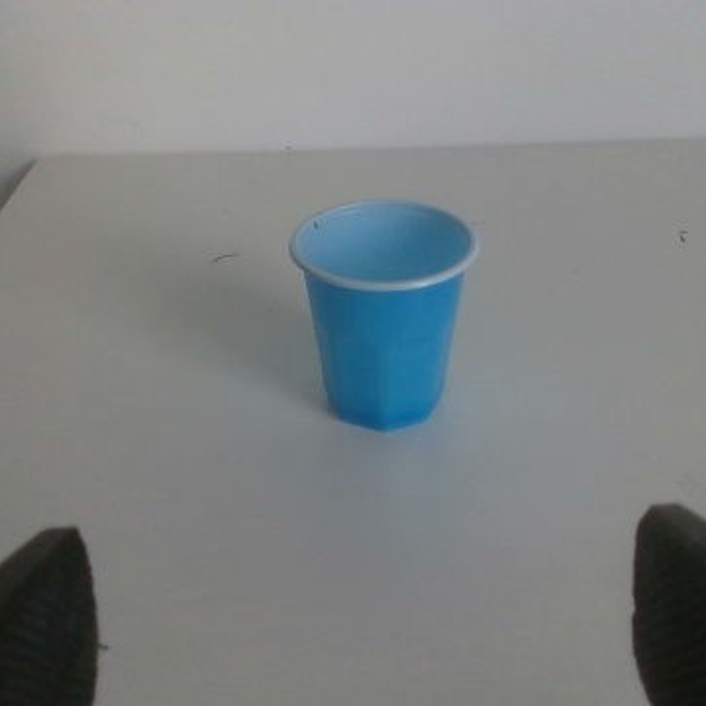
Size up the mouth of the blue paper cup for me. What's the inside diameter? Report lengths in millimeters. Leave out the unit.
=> 65
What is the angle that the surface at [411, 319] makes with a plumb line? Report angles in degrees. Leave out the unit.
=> 9
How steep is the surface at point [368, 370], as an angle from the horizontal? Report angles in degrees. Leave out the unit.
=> 78
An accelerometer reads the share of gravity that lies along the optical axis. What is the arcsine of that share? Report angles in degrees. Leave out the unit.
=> 34
